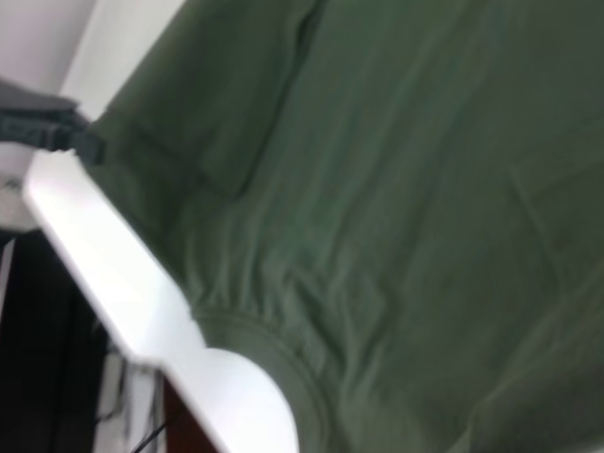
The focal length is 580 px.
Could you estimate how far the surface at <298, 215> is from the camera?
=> Depth: 37.8 cm.
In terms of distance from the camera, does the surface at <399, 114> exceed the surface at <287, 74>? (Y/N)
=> N
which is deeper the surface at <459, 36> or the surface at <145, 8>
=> The surface at <145, 8>, by depth.
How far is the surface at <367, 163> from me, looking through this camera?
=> Close to 34.8 cm.
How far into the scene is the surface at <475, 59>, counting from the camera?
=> Around 31.3 cm.
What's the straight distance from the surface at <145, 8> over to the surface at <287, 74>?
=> approx 30.6 cm
